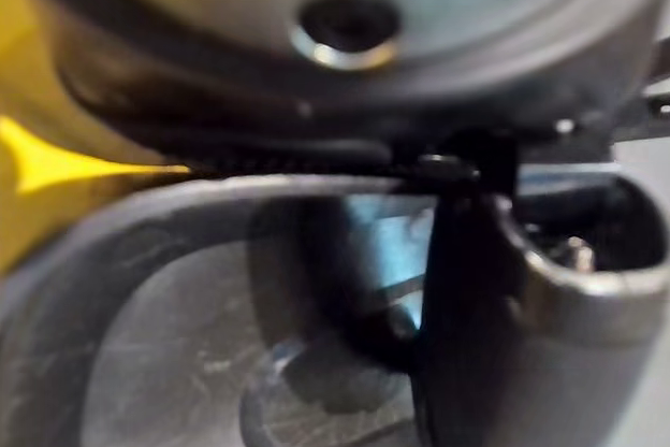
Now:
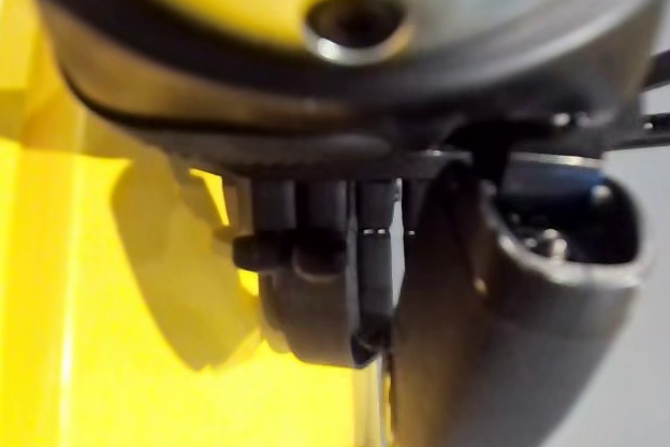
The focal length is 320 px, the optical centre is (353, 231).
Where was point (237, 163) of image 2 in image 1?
on the gripper
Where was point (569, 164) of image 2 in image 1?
moved
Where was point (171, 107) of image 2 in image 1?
on the gripper
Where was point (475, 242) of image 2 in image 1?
on the gripper
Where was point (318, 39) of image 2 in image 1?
moved
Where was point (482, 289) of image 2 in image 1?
on the gripper
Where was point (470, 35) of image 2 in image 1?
moved
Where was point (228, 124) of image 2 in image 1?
on the gripper
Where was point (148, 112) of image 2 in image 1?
on the gripper
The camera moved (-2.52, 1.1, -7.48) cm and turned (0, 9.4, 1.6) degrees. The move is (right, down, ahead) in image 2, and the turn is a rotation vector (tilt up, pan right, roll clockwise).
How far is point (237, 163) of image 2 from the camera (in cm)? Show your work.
In image 1: it moves with the camera, so can't triangulate
Estimated depth ≈ 7.0 cm
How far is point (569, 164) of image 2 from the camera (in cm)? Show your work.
In image 1: it moved, so can't triangulate
Estimated depth ≈ 5.2 cm
